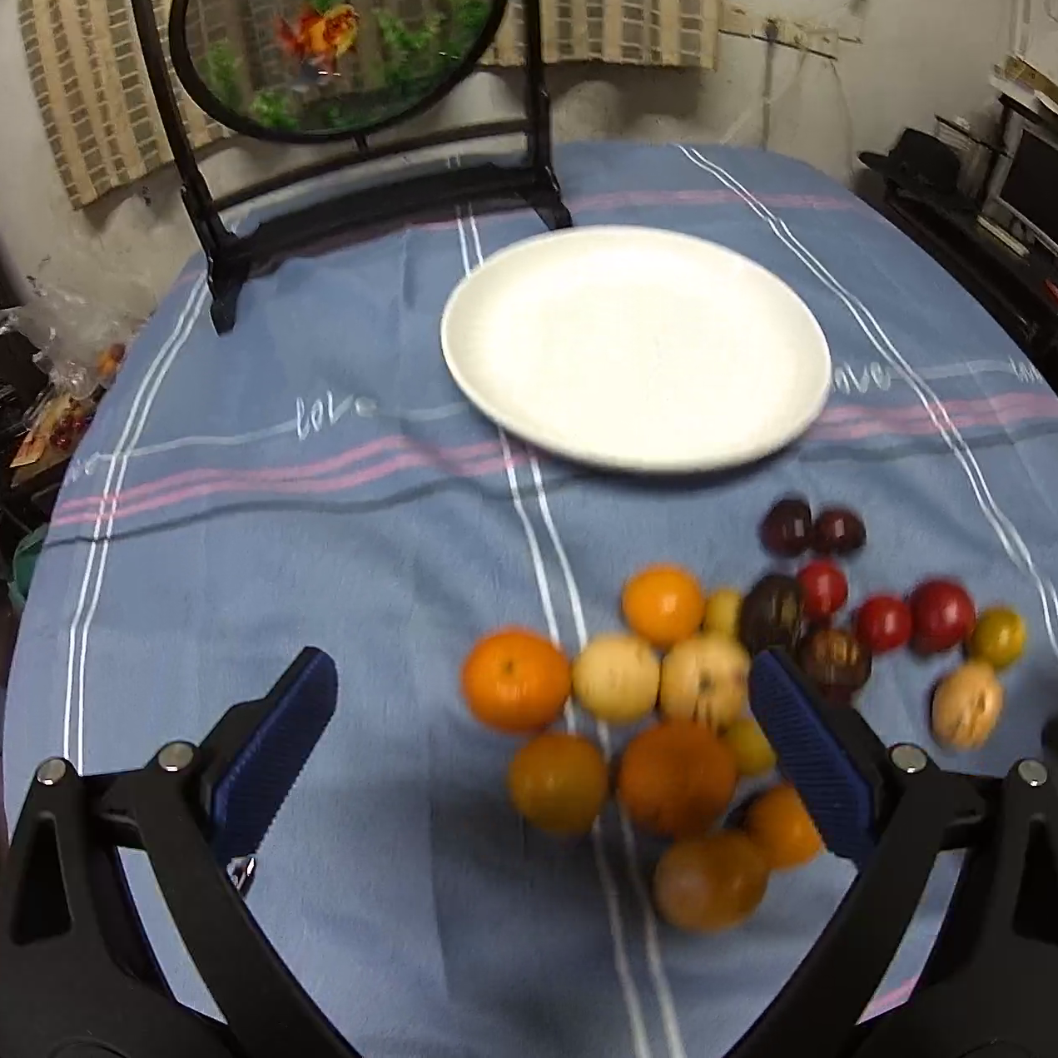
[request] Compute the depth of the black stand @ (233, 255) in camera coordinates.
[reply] Around 16.0 inches.
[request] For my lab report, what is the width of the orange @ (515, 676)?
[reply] Around 1.7 inches.
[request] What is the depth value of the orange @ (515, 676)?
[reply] Around 7.4 inches.
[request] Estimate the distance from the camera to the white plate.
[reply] Around 12.9 inches.
